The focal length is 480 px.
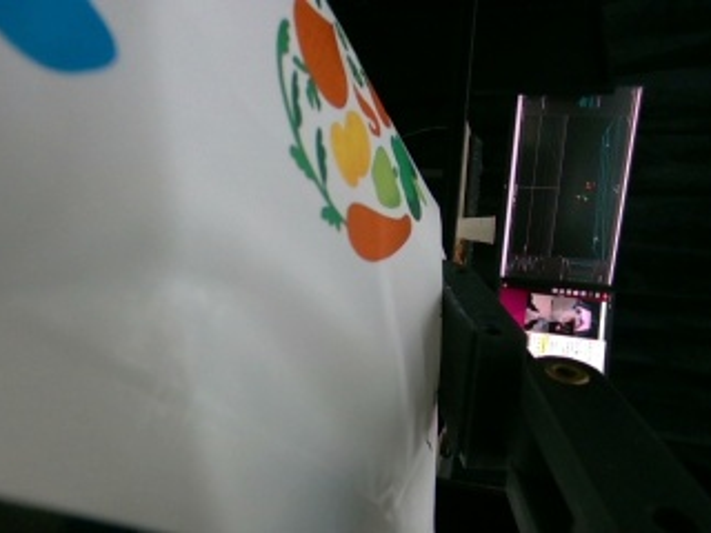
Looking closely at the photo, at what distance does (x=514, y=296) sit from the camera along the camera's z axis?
1.659 meters

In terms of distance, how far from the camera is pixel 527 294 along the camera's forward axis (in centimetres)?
164.8

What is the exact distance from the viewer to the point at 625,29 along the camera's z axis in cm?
194.0

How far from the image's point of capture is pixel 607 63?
1.502 m

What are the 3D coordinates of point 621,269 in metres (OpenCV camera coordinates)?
(0.843, 0.011, 1.589)

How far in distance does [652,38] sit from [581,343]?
124.2 centimetres

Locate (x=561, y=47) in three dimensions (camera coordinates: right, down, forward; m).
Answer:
(0.641, -0.686, 1.546)

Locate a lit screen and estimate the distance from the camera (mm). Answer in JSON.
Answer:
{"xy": [565, 223], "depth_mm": 1615}

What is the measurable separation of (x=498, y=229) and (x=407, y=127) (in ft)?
1.770

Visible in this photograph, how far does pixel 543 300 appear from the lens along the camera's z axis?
163.7cm

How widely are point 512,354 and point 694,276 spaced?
2.273m

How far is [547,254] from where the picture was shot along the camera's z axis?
5.362 ft

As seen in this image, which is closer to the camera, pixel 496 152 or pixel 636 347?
pixel 496 152

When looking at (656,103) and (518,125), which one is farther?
(656,103)

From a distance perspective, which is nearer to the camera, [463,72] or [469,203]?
[463,72]

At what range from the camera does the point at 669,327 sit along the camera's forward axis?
6.510 feet

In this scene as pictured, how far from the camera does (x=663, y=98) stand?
6.317ft

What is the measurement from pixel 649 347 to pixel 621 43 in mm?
1212
